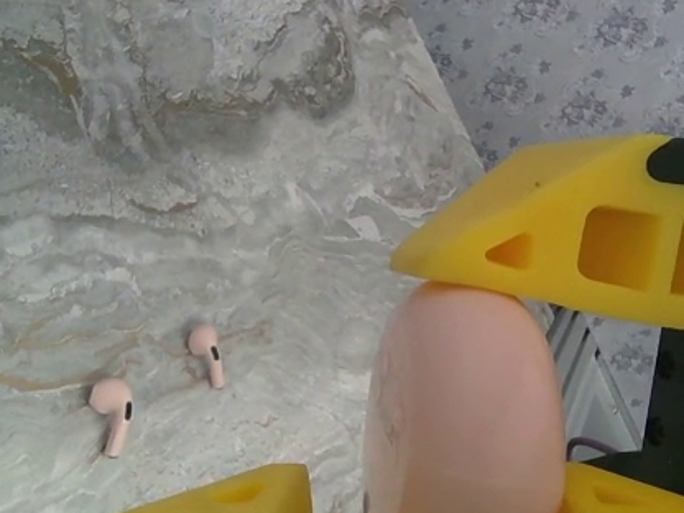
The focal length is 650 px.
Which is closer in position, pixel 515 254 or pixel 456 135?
pixel 515 254

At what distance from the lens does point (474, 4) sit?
2.153ft

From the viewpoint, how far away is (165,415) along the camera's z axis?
31.2 cm

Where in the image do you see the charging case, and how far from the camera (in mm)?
(466, 454), 72 mm

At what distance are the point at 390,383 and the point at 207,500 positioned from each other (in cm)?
2.7

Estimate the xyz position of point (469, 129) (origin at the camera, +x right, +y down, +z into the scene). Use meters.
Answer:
(0.144, -0.143, 0.713)

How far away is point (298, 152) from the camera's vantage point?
440mm

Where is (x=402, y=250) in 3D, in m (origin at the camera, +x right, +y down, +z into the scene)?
(0.009, -0.001, 0.097)

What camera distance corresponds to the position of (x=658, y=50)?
58.3cm

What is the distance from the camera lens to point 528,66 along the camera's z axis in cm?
65.2

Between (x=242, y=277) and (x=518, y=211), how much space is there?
298mm

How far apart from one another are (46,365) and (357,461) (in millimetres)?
191

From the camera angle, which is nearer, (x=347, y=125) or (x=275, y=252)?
(x=275, y=252)

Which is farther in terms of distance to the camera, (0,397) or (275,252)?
(275,252)

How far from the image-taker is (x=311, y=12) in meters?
0.50

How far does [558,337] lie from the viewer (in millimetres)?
664

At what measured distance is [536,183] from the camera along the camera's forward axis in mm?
88

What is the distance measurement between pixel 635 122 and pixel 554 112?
0.08 m
